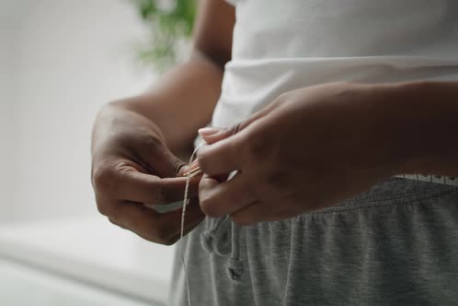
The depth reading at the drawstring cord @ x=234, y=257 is 59.3 cm.
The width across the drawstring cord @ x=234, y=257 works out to 0.6 cm.
